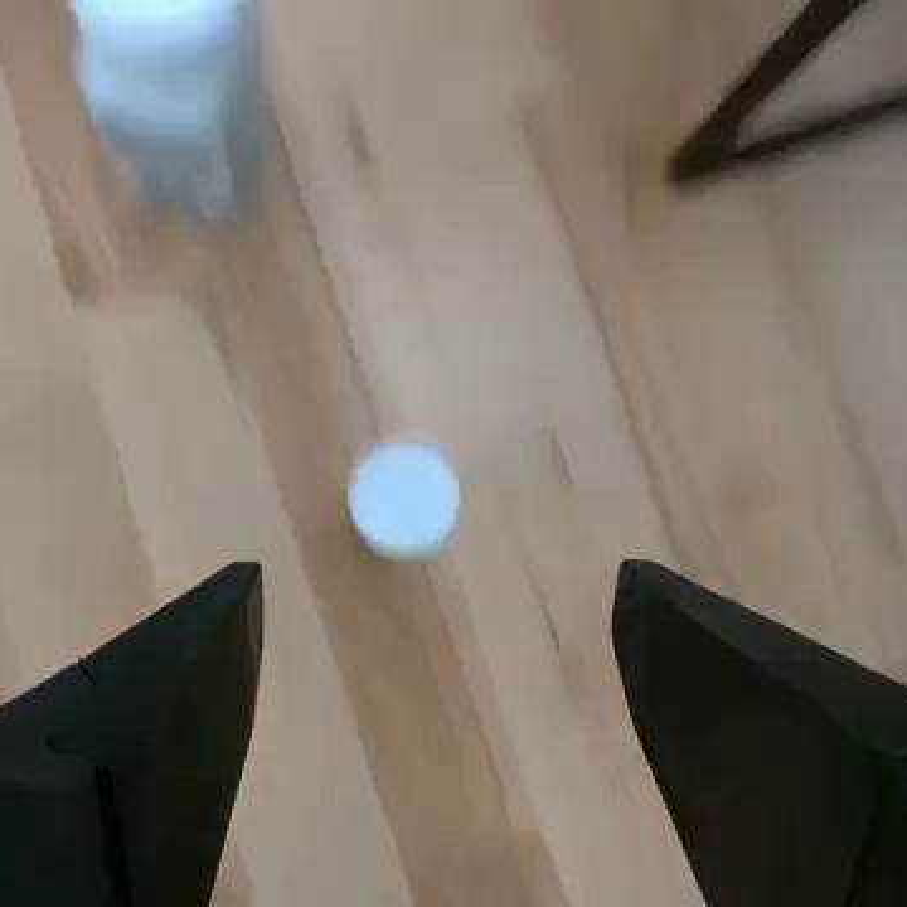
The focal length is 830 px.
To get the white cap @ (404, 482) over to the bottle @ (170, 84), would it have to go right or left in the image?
left
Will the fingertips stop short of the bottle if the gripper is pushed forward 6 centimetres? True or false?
True.
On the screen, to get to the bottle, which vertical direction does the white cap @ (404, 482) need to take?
up
